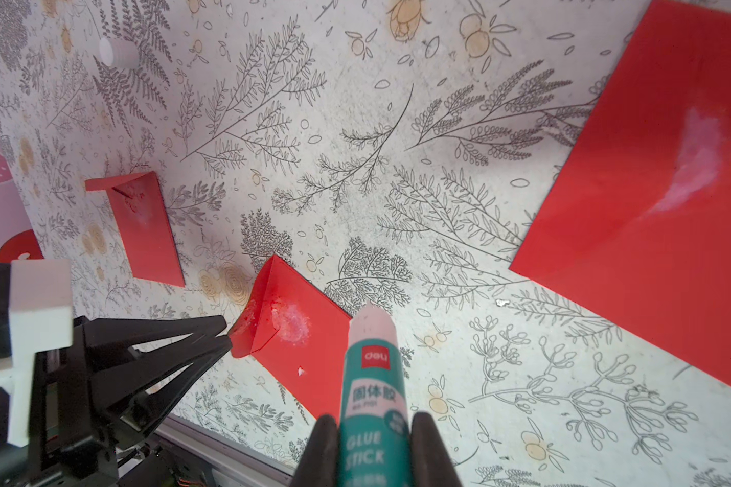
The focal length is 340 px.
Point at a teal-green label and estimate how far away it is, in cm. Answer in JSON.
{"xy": [375, 465], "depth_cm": 7.4}
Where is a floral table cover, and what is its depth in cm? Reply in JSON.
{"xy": [355, 100], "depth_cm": 19.7}
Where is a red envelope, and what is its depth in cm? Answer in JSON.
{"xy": [134, 192], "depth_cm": 35.5}
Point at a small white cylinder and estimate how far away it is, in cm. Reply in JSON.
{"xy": [120, 51], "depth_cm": 28.1}
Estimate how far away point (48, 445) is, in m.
0.18
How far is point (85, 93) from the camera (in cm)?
35.9
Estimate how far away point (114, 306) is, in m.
0.48
